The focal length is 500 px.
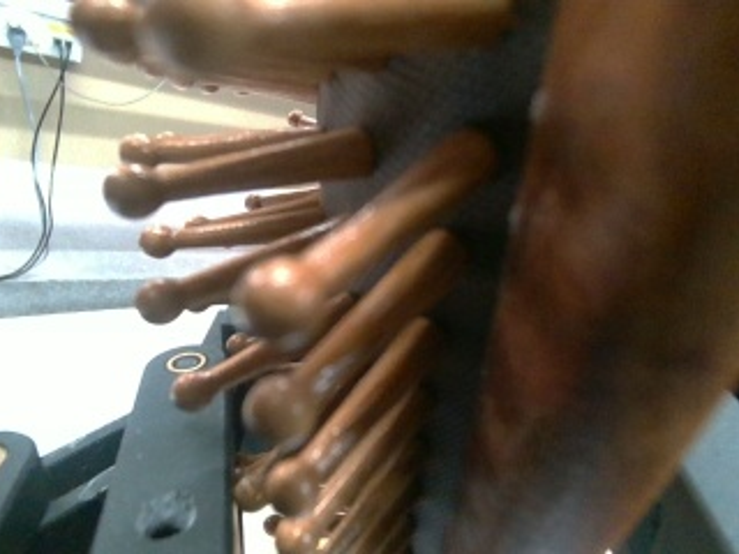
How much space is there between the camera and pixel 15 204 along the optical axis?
4.065 ft

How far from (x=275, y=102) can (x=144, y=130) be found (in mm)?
383

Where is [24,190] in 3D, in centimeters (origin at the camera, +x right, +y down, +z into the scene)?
(-88.6, -22.2, 123.1)

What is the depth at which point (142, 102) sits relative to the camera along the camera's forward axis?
4.112 ft

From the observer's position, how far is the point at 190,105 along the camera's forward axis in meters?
1.329

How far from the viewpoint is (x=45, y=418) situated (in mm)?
242

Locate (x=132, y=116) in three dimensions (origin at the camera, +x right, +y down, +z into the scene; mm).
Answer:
(-611, -414, 1257)

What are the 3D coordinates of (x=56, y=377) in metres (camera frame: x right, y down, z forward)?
(-0.177, 0.057, 0.272)

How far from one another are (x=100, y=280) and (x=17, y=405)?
1.303m

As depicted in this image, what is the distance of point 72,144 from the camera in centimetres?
120.4

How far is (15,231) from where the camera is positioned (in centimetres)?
127.5

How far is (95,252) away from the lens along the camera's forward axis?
148.7cm

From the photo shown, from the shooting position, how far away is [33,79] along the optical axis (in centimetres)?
109.8

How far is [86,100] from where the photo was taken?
1177 millimetres

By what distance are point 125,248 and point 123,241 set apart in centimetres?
2.9
